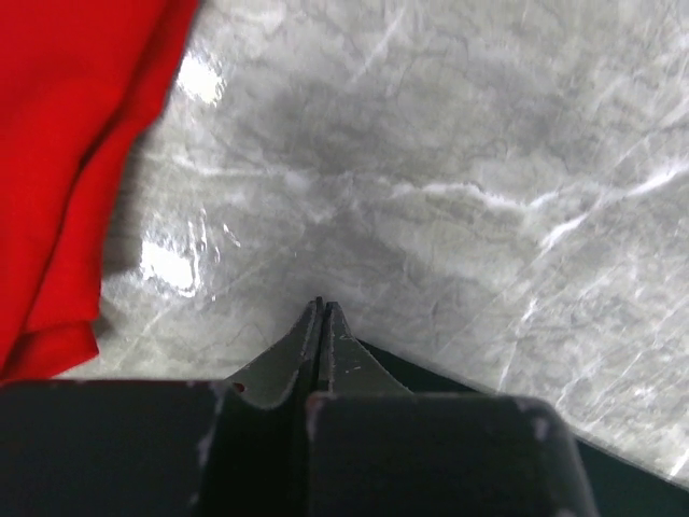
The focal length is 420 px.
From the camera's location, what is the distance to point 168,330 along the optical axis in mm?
146

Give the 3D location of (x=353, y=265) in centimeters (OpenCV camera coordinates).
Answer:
(0.4, 0.1, 15.0)

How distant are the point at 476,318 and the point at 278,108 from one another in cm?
10.7

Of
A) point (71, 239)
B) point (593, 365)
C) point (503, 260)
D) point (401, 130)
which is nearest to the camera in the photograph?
point (71, 239)

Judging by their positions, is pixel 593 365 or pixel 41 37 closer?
pixel 41 37

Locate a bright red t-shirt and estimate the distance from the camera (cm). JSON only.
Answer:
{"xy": [75, 140], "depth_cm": 10.4}

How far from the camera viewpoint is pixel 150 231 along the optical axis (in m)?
0.134

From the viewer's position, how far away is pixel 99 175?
0.110 m

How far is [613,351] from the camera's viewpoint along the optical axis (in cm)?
18.4

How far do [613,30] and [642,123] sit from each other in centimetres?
3.5

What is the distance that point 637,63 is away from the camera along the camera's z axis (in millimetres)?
143

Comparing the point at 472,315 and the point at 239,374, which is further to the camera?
the point at 472,315

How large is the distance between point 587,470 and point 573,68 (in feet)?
0.604

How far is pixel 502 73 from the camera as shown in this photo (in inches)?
5.38

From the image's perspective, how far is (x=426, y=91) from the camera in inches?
5.30

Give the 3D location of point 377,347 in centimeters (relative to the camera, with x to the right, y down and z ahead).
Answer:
(1.3, 3.3, 16.2)

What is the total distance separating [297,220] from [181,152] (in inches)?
1.64

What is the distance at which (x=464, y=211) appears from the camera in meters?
0.150
